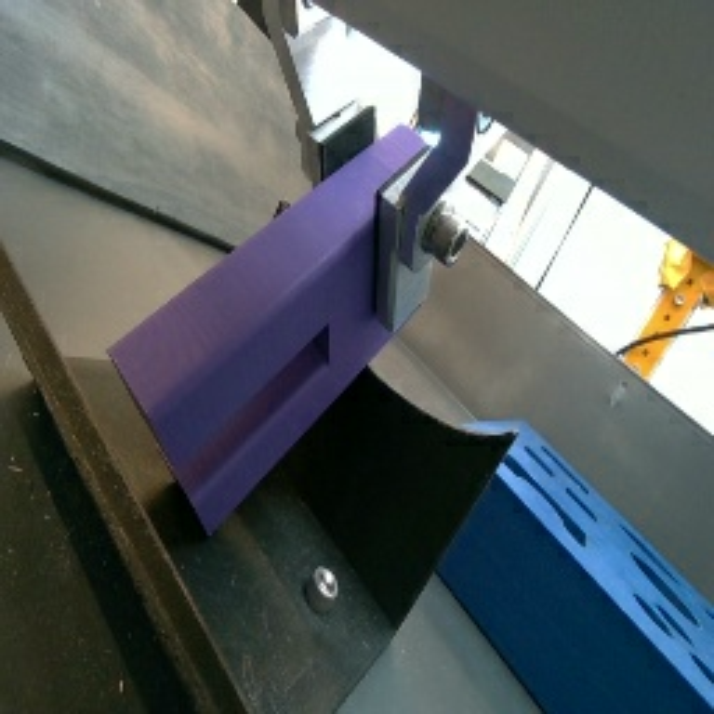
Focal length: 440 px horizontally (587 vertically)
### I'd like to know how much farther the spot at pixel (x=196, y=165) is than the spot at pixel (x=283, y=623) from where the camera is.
23.2 cm

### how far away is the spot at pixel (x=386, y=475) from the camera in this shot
15.9 cm

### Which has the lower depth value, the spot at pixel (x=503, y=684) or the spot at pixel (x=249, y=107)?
the spot at pixel (x=503, y=684)

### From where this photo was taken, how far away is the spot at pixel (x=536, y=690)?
19.1 cm

